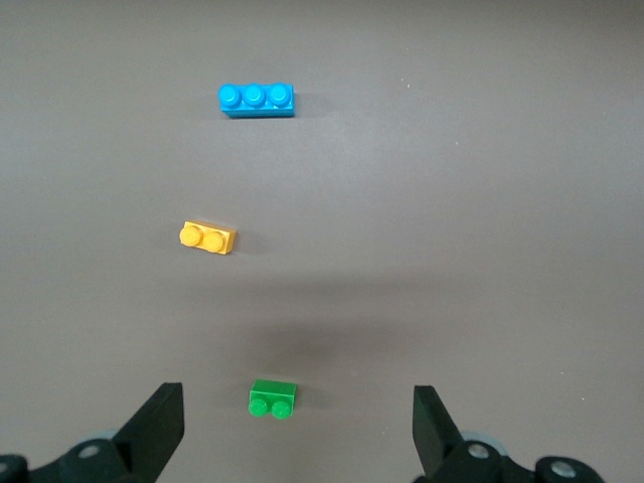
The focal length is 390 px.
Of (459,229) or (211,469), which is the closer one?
(459,229)

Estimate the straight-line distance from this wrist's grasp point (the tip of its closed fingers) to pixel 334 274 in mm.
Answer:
404

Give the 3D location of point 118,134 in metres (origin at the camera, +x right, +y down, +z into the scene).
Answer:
(-0.291, -0.157, 0.545)

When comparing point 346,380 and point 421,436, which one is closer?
point 421,436

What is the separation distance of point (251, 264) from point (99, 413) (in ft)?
1.093

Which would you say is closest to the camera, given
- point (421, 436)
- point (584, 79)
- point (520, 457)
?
point (421, 436)

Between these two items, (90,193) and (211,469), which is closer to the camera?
(90,193)

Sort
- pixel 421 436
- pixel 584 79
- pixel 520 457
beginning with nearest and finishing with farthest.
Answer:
pixel 421 436, pixel 584 79, pixel 520 457

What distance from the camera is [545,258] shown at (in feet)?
1.846

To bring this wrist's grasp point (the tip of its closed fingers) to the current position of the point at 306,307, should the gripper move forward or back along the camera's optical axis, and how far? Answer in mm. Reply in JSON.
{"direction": "forward", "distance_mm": 408}

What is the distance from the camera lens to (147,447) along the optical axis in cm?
12.3

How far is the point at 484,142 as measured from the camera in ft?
1.787

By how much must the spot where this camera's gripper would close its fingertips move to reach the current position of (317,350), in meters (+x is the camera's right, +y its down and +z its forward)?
(-0.001, 0.094, 0.416)

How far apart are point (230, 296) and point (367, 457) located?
0.326m

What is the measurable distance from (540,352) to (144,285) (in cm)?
59.7

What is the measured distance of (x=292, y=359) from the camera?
582 mm

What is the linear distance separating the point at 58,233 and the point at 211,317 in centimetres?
25.2

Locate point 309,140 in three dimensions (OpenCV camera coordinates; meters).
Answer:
(-0.022, -0.148, 0.546)

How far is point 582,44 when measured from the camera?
529mm

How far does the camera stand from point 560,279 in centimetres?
56.6

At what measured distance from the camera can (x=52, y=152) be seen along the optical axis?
0.547 meters

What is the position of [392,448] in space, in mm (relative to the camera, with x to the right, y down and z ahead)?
(105, 312, 598)

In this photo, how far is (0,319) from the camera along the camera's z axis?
1.888 feet

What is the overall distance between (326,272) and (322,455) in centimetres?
28.8

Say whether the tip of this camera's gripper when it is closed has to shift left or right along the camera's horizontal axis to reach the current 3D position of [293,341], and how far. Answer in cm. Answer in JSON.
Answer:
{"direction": "left", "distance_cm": 3.7}

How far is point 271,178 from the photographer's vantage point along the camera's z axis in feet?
1.811

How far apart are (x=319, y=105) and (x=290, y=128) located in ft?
0.169
